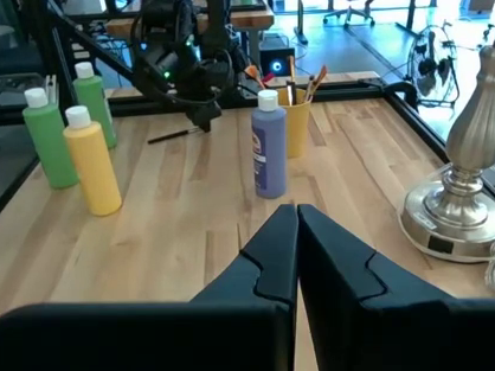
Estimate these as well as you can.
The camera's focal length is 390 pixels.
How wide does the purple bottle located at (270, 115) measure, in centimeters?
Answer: 4.6 centimeters
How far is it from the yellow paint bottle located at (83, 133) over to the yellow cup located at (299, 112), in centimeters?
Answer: 32.7 centimeters
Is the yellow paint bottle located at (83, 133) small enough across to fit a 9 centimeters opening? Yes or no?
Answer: Yes
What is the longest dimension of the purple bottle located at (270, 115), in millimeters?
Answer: 163 millimeters
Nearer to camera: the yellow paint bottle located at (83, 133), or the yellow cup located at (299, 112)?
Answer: The yellow paint bottle
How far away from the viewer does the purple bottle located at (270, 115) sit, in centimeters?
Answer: 52.8 centimeters
